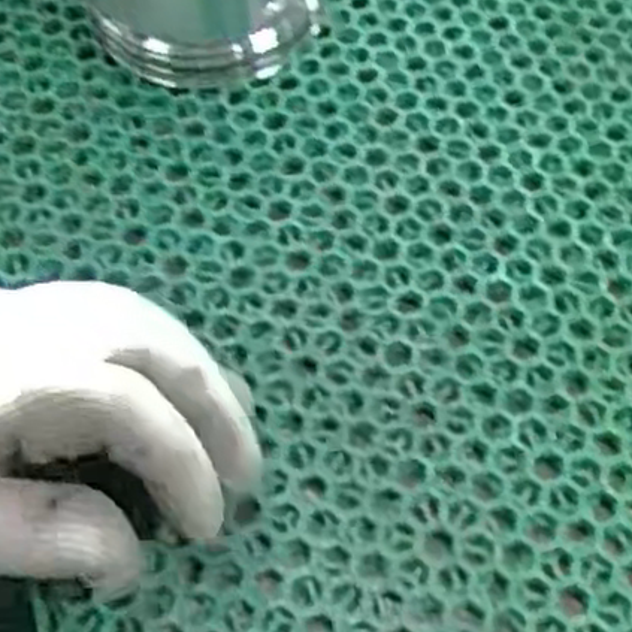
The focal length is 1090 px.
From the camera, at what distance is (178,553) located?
338 millimetres

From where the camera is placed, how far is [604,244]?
0.39 m

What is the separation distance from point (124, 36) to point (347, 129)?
0.309 feet

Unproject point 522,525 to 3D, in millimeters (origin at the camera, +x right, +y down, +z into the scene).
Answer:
(64, 65, 340)

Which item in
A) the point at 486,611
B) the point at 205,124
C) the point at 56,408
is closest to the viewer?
the point at 56,408

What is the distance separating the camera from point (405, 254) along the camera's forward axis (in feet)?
1.28

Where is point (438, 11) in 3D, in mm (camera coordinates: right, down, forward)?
(51, -128, 450)

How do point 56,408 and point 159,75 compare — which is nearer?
point 56,408

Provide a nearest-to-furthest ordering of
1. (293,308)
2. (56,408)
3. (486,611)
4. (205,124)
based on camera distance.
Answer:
(56,408) → (486,611) → (293,308) → (205,124)

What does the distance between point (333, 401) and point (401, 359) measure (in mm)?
27

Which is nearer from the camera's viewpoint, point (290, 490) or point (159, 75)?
point (290, 490)

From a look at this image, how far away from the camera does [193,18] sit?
409 mm

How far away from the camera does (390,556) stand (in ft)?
1.11

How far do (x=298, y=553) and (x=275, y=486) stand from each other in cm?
2.3

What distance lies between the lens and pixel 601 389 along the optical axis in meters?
0.36

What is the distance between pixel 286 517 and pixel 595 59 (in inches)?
8.90

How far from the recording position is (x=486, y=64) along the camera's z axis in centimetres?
43.2

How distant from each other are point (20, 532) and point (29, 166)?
0.524 ft

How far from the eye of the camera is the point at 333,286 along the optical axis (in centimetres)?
38.5

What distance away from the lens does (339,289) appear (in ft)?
1.26

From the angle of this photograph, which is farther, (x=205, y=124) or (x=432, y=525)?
(x=205, y=124)

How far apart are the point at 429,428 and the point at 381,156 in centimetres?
11.2

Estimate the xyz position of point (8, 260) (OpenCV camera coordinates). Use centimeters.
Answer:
(-10.8, -2.0, 39.6)
